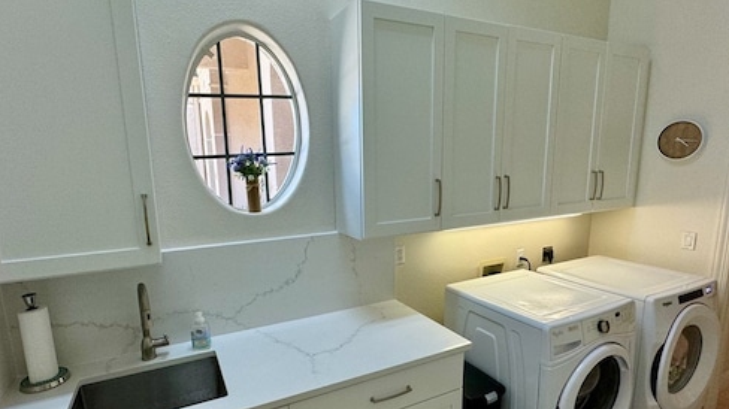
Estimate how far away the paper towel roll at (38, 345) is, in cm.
138.7
